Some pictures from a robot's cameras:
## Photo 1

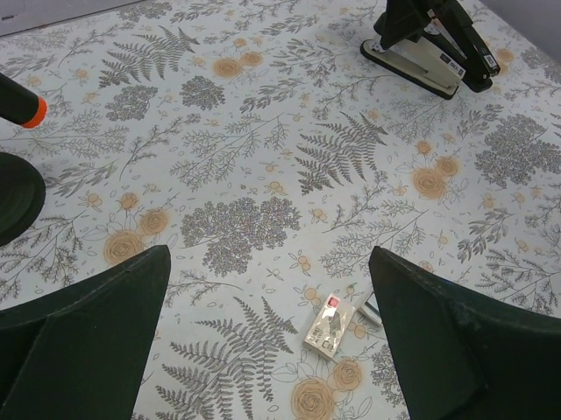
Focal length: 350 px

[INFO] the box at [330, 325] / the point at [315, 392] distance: 6 cm
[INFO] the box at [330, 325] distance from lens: 32 cm
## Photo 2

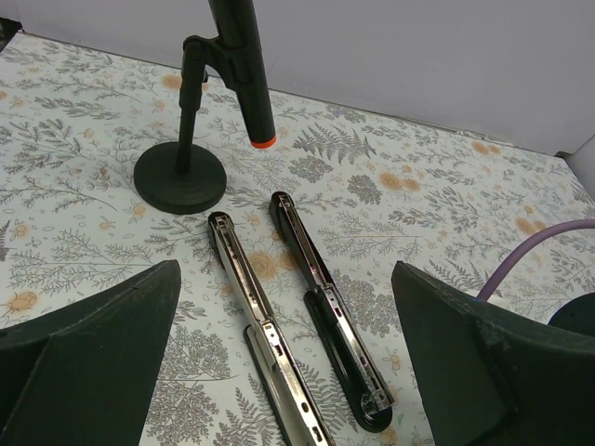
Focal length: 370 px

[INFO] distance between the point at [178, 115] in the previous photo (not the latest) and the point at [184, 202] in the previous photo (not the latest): 13 cm
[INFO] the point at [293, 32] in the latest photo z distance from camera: 60 cm
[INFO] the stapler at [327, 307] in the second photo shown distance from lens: 40 cm
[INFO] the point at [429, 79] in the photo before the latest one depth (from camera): 50 cm
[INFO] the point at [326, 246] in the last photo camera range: 48 cm
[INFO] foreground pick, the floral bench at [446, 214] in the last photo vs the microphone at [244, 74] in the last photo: The microphone
